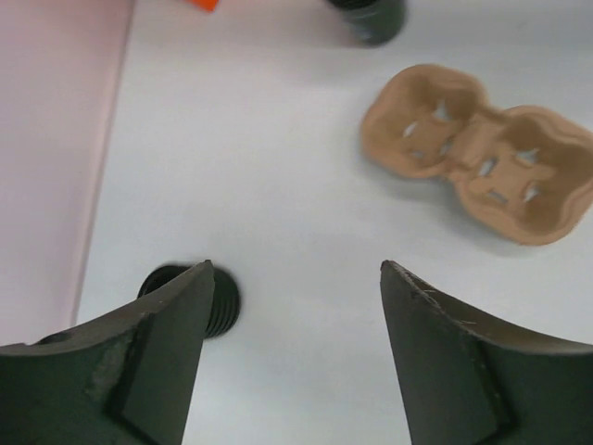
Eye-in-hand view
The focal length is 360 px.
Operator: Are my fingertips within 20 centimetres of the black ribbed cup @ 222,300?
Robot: no
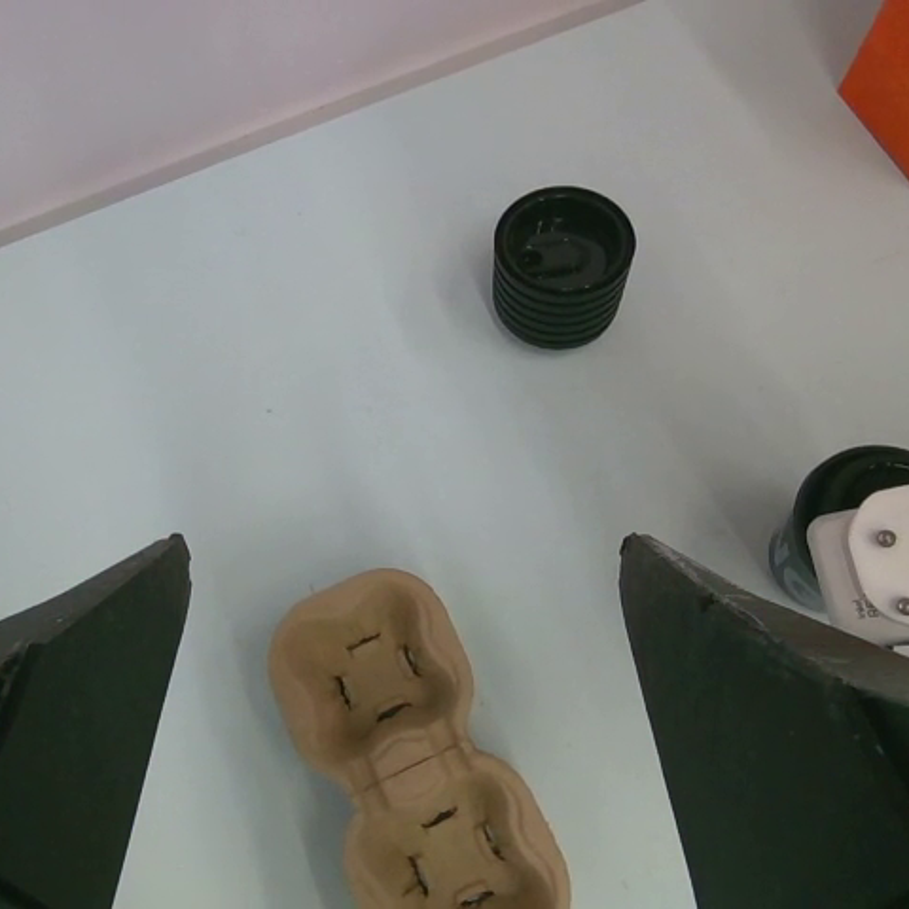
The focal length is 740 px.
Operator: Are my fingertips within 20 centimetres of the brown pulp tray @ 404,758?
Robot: no
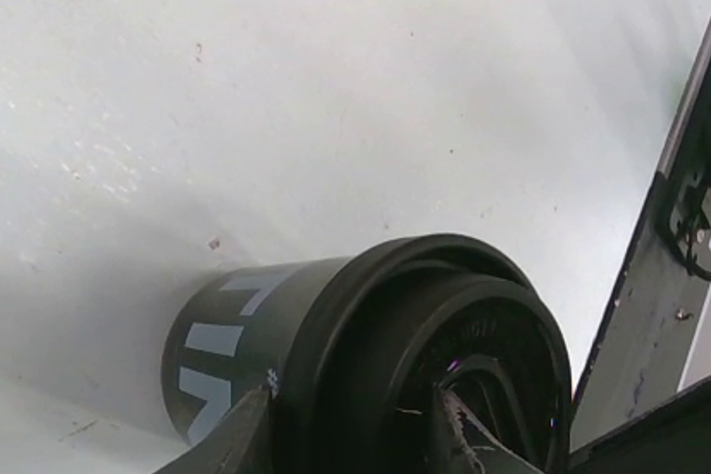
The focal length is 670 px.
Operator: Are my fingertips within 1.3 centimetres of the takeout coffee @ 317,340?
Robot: no
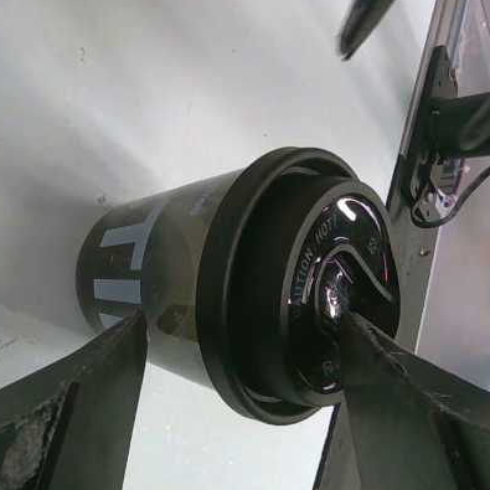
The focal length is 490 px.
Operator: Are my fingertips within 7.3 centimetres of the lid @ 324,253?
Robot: yes
